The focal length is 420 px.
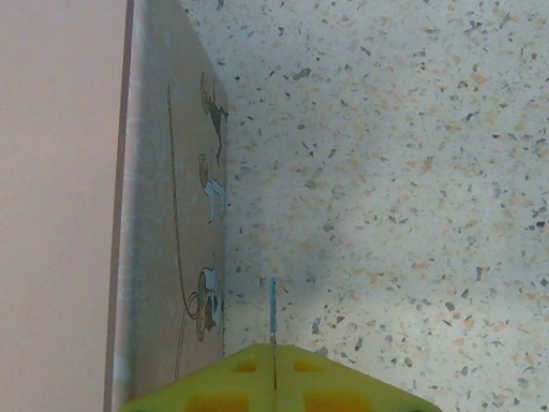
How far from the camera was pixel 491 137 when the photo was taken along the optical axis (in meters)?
0.155

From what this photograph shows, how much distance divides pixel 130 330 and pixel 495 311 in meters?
0.126

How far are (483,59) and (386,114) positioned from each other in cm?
4.2

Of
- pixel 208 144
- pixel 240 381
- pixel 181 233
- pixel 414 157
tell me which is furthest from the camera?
pixel 414 157

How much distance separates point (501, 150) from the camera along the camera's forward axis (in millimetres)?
154

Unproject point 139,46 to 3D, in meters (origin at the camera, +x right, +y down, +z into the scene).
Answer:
(-0.026, -0.031, 0.081)

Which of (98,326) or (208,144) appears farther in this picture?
(208,144)

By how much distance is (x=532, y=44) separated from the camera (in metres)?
0.158

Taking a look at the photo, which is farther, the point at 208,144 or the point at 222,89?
the point at 222,89

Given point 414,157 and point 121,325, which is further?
point 414,157

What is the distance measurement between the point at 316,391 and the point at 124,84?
66 millimetres

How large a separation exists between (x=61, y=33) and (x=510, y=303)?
156 millimetres

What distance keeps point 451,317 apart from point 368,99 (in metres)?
0.086

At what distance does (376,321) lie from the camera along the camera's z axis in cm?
15.0

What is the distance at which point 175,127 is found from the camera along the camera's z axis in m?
0.102

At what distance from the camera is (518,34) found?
0.159m

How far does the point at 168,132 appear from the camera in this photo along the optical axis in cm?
9.6

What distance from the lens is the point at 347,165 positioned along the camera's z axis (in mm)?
159

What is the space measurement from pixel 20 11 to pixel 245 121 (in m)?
0.092

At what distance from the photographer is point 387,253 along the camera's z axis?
0.502ft

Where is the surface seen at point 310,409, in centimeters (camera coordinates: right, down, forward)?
(0.6, 3.5, 7.1)

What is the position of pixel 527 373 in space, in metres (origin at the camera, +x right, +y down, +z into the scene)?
(0.086, 0.057, 0.143)

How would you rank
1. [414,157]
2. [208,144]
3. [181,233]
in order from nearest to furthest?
[181,233] < [208,144] < [414,157]
